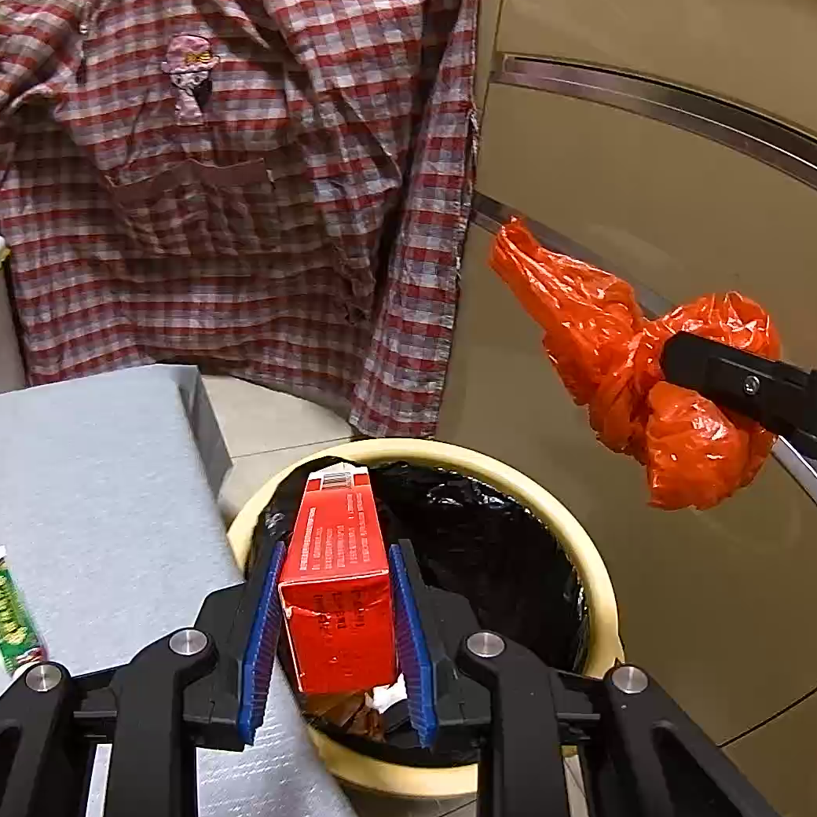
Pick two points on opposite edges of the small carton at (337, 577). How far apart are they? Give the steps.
True size: about 2.5 cm
Endpoints: (279, 585), (388, 571)
Apparent size = sqrt((388 - 279)^2 + (585 - 571)^2) = 110 px
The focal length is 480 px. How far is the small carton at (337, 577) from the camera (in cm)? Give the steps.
Depth = focal length * true size / apparent size = 480 * 2.5 / 110 = 10.9 cm
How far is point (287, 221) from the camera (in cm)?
66.5
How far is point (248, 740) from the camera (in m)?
0.06
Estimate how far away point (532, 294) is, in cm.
17.0
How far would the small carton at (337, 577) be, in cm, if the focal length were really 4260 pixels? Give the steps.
Depth = focal length * true size / apparent size = 4260 * 2.5 / 110 = 96.8 cm
